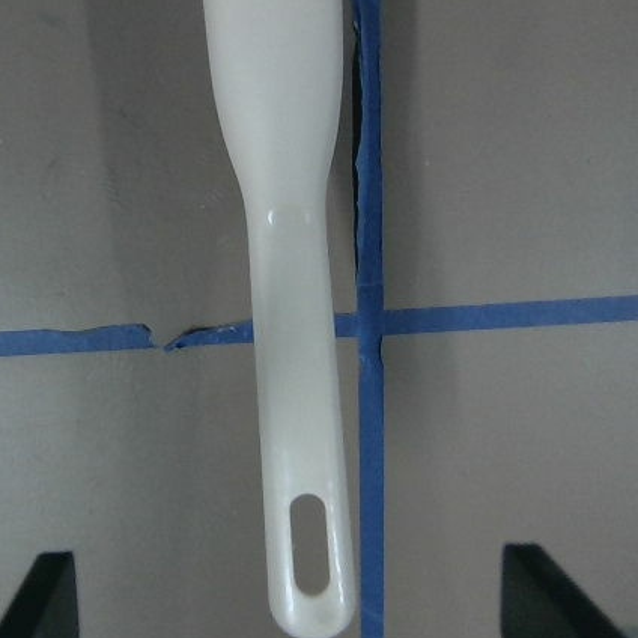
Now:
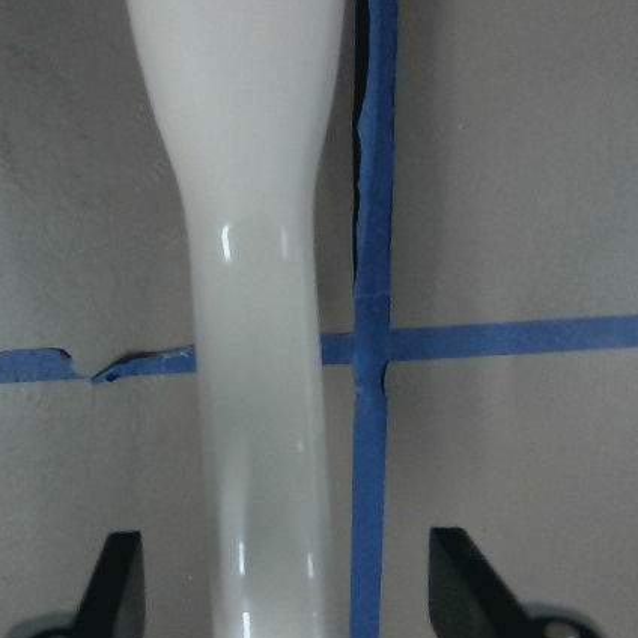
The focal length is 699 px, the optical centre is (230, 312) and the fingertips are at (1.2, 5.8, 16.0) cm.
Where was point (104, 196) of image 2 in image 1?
[179, 212]
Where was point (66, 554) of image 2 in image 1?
[140, 491]
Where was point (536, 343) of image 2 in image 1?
[491, 321]
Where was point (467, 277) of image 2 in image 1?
[438, 271]
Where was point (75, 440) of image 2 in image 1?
[151, 396]
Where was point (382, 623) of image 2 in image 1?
[385, 558]
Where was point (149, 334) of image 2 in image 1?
[208, 313]
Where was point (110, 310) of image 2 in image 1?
[180, 295]
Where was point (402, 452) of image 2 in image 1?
[395, 407]
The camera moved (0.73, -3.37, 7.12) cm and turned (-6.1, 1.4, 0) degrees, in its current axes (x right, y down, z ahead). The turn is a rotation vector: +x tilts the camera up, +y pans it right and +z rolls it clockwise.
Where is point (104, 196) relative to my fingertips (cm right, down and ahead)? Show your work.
Match in image 1: (179, 212)
Lens distortion: small
Without the rotation = (179, 212) rotated by (6.1, -1.4, 0) degrees = (161, 134)
Shift in y = 134 − 196 = -62 px
Pixels from centre = 134 − 312 = -178 px
Depth = (focal length × move down − pixels from centre × move ahead) ÷ shift = (699 × (-3.37) − (-178) × 7.12) ÷ (-62) = (-2355.63 − (-1267.36)) ÷ (-62) = -1088.27 ÷ (-62) = 17.6 cm
Right of the camera = (x − centre x) × depth ÷ focal length = (104 − 230) × 17.6 ÷ 699 = -3.2 cm
Down from the camera = (y − centre y) × depth ÷ focal length = (196 − 312) × 17.6 ÷ 699 = -2.9 cm
Offset = (right, down, depth) − fingertips = (-3.2, -2.9, 17.6) − (1.2, 5.8, 16.0) = (-4.4, -8.7, 1.6) cm
Between the fingers? no
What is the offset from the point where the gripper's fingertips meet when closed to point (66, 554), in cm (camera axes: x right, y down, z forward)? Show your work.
Match in image 1: (140, 491)
Lens distortion: small
Without the rotation = (140, 491) rotated by (6.1, -1.4, 0) degrees = (125, 414)
Shift in y = 414 − 554 = -140 px
Pixels from centre = 414 − 312 = 102 px
Depth = (focal length × move down − pixels from centre × move ahead) ÷ shift = (699 × (-3.37) − 102 × 7.12) ÷ (-140) = (-2355.63 − 726.24) ÷ (-140) = -3081.87 ÷ (-140) = 22.0 cm
Right of the camera = (x − centre x) × depth ÷ focal length = (66 − 230) × 22.0 ÷ 699 = -5.2 cm
Down from the camera = (y − centre y) × depth ÷ focal length = (554 − 312) × 22.0 ÷ 699 = 7.6 cm
Offset = (right, down, depth) − fingertips = (-5.2, 7.6, 22.0) − (1.2, 5.8, 16.0) = (-6.4, 1.8, 6.0) cm
Between the fingers? no
